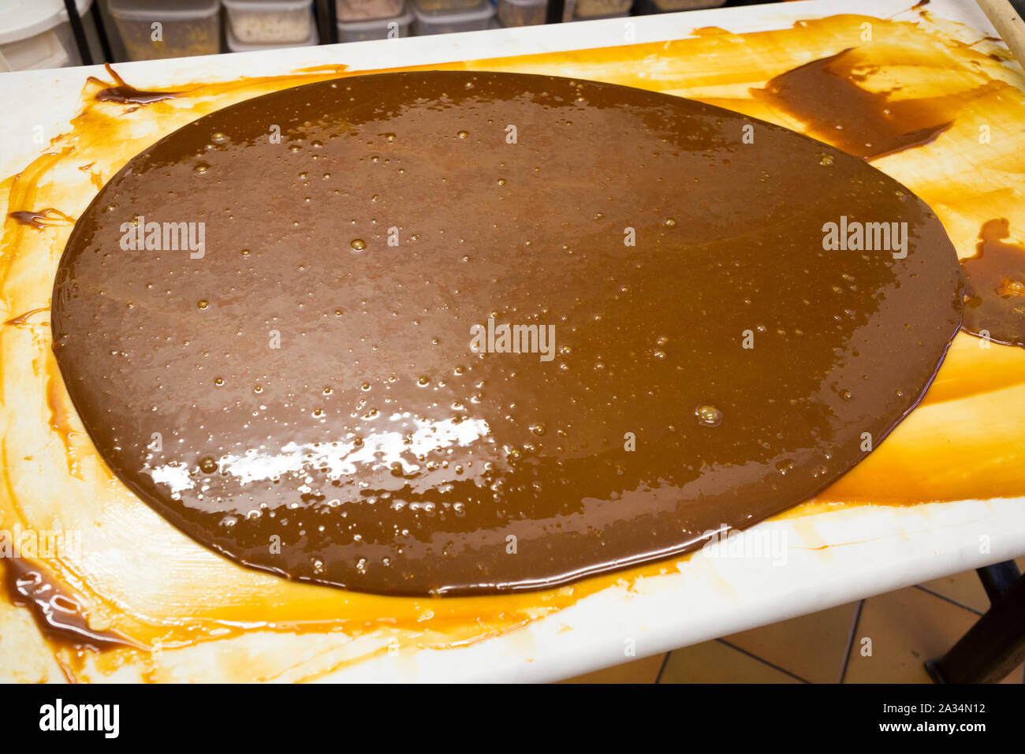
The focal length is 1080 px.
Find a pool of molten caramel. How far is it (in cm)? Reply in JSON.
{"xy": [489, 324], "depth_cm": 109.4}
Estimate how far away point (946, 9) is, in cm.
153.8
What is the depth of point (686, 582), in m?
0.980
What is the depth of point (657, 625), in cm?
95.9
